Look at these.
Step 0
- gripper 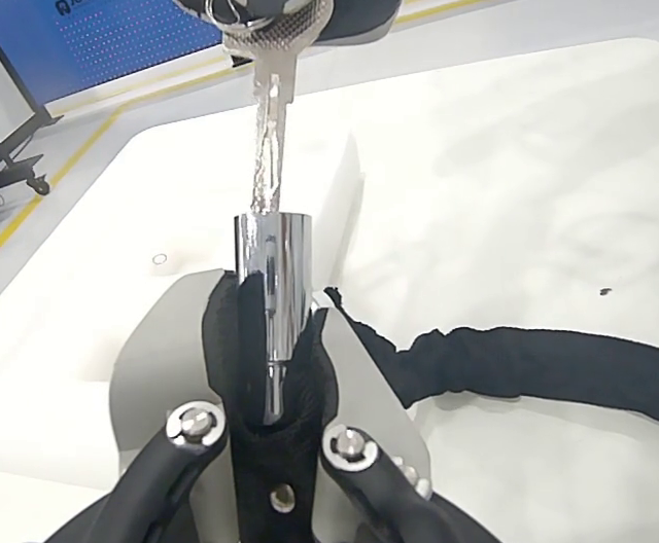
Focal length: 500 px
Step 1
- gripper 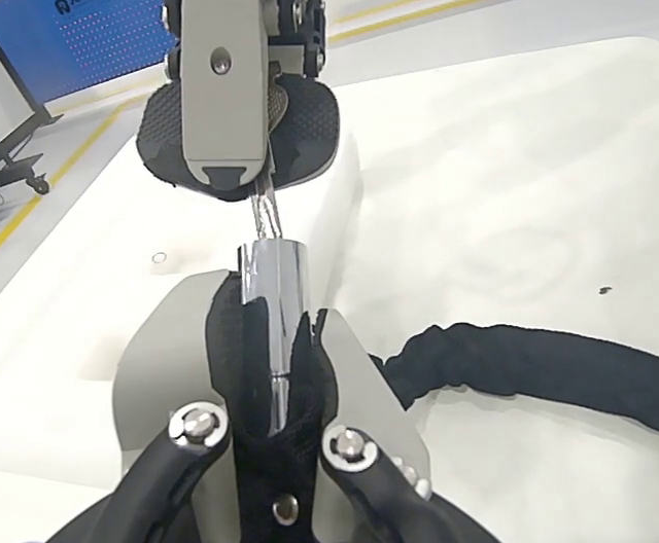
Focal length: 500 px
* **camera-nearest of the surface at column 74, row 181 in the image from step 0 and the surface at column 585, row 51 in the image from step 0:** The surface at column 585, row 51 in the image from step 0
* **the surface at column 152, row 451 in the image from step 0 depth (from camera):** 3.1 in
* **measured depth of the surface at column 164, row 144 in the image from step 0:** 23.4 in
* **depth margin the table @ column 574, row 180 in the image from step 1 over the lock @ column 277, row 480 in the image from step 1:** 10.4 in
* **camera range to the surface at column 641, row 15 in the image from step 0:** 80.9 in
